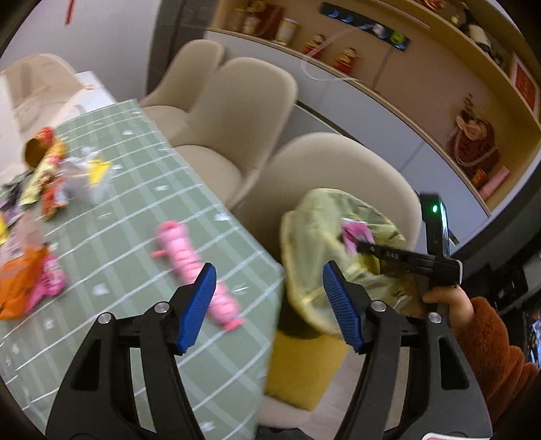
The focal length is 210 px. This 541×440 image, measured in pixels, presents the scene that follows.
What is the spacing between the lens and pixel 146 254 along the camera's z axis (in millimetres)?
222

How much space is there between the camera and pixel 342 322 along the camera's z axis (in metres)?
0.079

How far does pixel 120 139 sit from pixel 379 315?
0.467m

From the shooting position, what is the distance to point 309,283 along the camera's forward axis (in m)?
0.248

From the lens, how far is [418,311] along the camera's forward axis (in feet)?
0.659

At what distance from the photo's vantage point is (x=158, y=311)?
6.8 cm

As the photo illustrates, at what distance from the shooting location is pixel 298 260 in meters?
0.273

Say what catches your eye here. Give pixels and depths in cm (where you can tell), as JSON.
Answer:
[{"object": "beige chair", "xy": [338, 162], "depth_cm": 36.7}, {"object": "green table", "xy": [135, 189], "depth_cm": 26.9}, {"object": "pink wrapper strip", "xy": [189, 264], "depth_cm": 21.3}, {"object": "orange packet", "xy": [20, 290]}, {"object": "orange sleeve", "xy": [490, 338]}, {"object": "yellow-green trash bag", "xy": [314, 230], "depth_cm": 26.8}]

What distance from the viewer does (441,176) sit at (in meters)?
0.549

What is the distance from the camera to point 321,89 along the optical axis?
68.9 centimetres

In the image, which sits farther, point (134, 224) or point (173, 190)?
point (173, 190)

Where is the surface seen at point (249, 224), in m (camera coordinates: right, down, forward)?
(-0.040, 0.017, 0.432)

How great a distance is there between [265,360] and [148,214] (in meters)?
0.241

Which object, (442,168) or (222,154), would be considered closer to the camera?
(442,168)

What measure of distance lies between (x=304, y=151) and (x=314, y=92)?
52.7cm

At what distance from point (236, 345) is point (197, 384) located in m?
0.066

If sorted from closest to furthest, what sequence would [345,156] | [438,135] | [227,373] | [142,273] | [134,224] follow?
[227,373], [142,273], [134,224], [345,156], [438,135]

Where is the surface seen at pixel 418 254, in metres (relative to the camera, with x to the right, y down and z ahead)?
(0.178, 0.045, 0.195)
